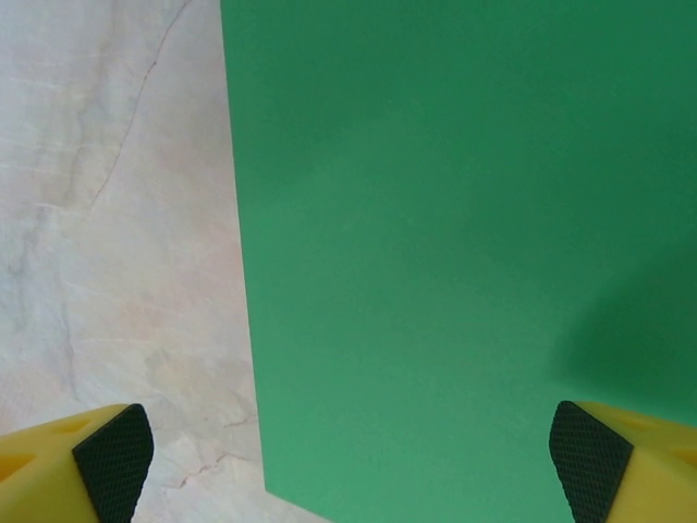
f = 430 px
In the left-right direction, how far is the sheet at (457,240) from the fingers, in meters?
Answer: 0.025 m to the right
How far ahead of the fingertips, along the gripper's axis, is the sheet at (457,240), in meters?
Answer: 0.023 m
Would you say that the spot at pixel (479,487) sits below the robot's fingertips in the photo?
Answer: Yes
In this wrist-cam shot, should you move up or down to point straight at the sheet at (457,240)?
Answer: Up
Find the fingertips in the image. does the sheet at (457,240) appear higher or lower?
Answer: Higher
